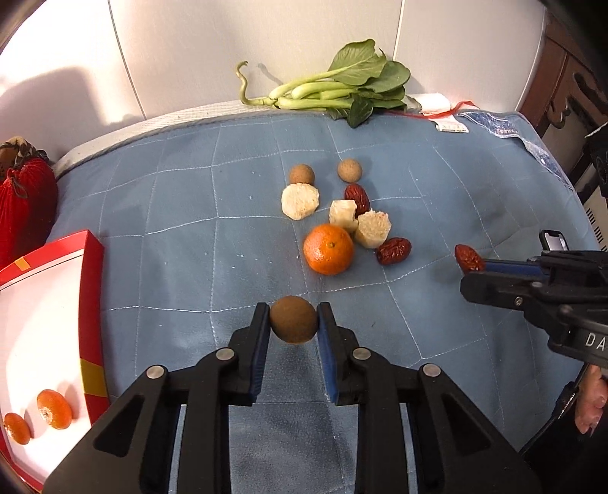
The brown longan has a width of 0.02 m.
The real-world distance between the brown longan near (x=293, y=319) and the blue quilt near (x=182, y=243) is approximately 0.12 m.
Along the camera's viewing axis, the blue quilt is 0.17 m out.
